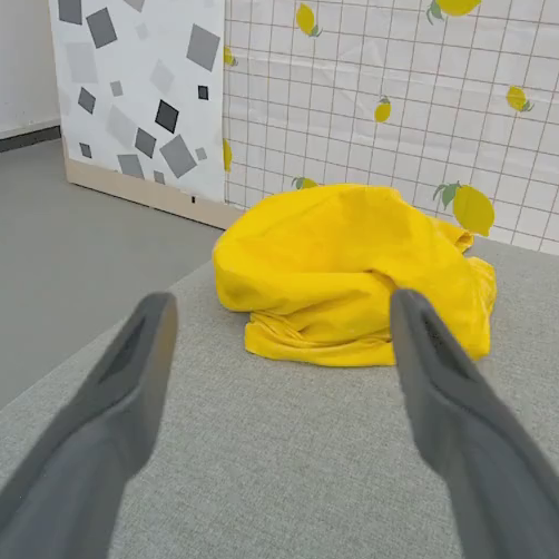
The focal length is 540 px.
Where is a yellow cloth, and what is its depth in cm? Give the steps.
Location: (326, 246)
Endpoints: (354, 186), (354, 365)
Apparent size = 365 - 186 = 179 px
Real size ≈ 12.3 cm
Distance from the camera = focal length · real size / apparent size = 540 · 12.3 / 179 = 37.1 cm
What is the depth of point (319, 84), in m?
1.09
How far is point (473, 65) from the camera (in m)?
0.94
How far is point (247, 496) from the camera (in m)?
0.27
